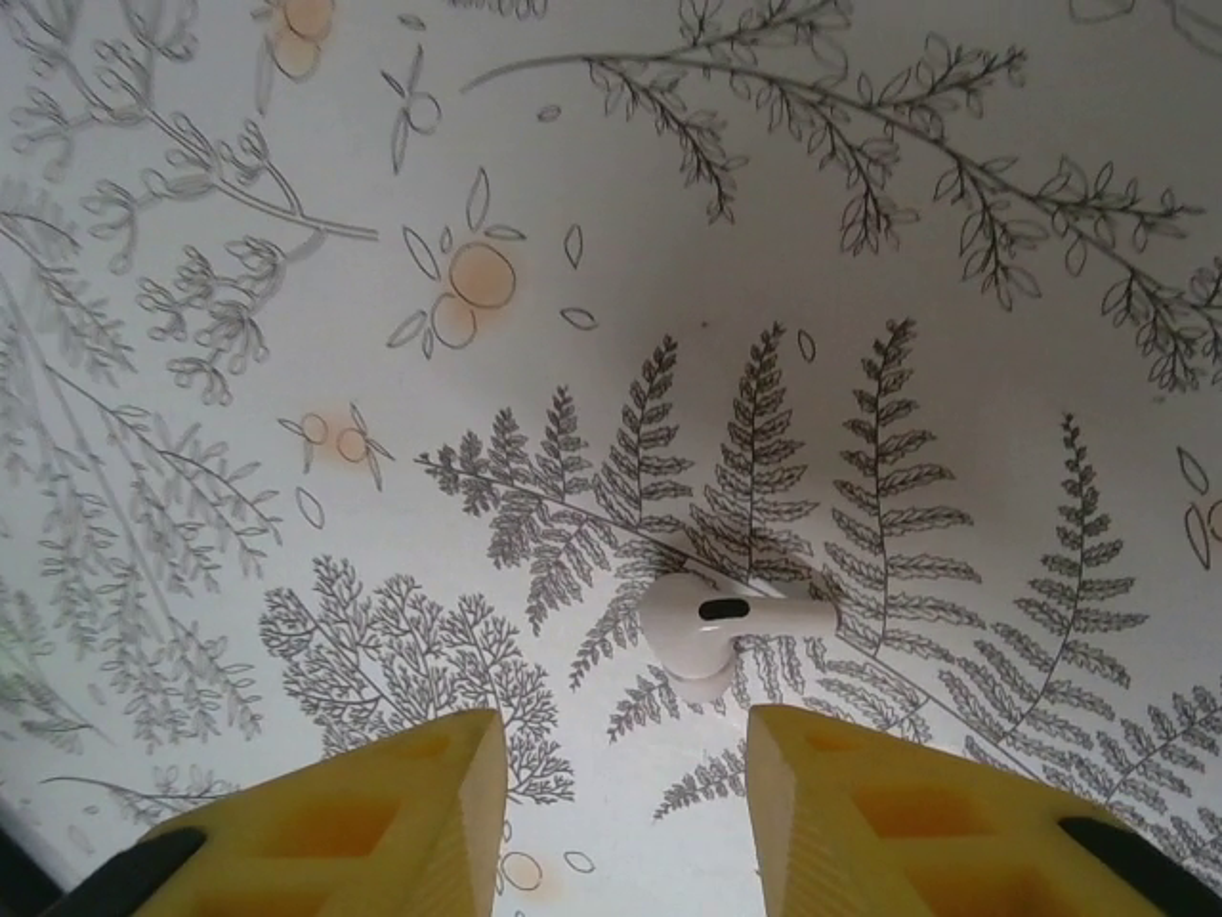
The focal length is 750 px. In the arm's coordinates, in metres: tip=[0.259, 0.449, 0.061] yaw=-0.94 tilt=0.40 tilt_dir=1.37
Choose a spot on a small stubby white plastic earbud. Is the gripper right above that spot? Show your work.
Small stubby white plastic earbud: pixel (694, 621)
Spot straight below the gripper: (674, 647)
Offset right in the image ≈ 0.004 m
Offset up in the image ≈ 0.005 m
Image right, in the arm's axes = (cos(yaw), sin(yaw)) = (cos(-0.94), sin(-0.94)) = (0.590, -0.808)
Image up, in the arm's axes = (-sin(yaw), cos(yaw)) = (0.808, 0.590)
Move = offset right × image right + offset up × image up = 0.004 × (0.590, -0.808) + 0.005 × (0.808, 0.590) = (0.006, 0.000) m
Goal = tip + move = (0.259, 0.449) + (0.006, 0.000) = (0.265, 0.449) m
Length of the move = √(0.006² + 0.000²) = 0.006 m
Lined up (within 0.02 m)? 0.006 < 0.02, so yes
